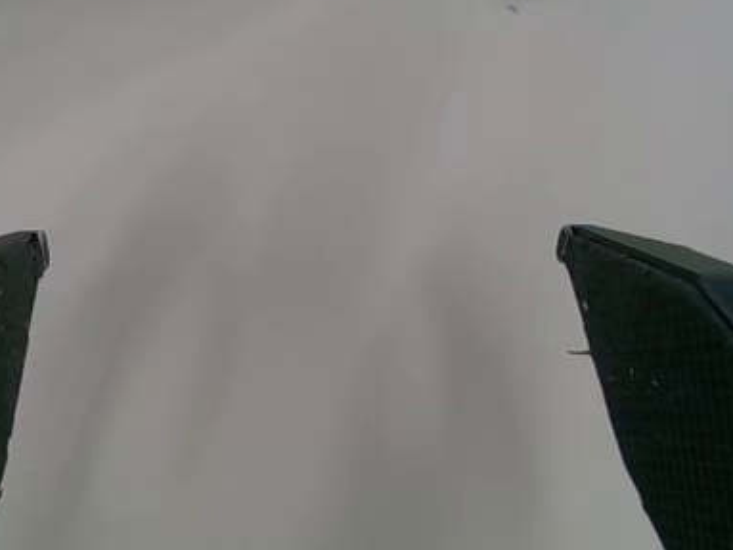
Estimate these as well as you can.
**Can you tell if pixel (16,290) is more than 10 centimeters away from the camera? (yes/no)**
no

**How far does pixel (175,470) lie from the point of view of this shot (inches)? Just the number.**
5.7

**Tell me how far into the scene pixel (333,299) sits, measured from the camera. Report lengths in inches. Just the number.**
7.1

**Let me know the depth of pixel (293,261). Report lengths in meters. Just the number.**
0.188

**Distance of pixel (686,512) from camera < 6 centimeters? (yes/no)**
no

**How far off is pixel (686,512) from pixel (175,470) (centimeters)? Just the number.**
9.4

